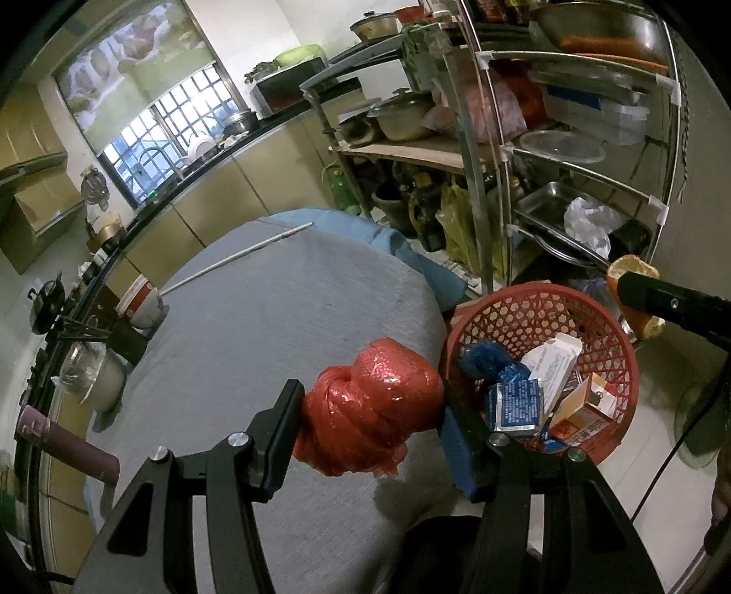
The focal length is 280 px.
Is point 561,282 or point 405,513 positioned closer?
point 405,513

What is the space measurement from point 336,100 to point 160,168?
56.01 inches

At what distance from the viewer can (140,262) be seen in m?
1.221

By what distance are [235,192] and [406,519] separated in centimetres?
158.7

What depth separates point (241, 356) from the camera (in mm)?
350

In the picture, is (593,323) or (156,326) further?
(156,326)

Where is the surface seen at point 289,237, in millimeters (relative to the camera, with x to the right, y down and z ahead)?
(-140, -142, 502)

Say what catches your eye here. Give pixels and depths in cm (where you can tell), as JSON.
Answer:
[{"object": "red mesh basket", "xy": [607, 329]}, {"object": "white rod", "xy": [237, 255], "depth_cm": 55.0}, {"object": "knotted red plastic bag", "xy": [372, 407], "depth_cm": 9.3}, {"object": "pot", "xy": [91, 370]}, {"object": "peel", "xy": [639, 320]}, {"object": "purple flask", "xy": [68, 450]}]

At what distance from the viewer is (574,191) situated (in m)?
0.472

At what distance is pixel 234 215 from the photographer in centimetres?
138.4

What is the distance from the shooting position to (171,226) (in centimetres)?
122.7

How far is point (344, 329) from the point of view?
0.309 meters

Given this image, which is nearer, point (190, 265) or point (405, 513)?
point (405, 513)

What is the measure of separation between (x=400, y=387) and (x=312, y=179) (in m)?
1.643

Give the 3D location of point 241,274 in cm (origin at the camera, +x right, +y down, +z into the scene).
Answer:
(-23.6, -7.4, 49.6)

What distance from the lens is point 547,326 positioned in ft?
1.075

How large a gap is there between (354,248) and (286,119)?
53.54 inches

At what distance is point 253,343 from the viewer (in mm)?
355
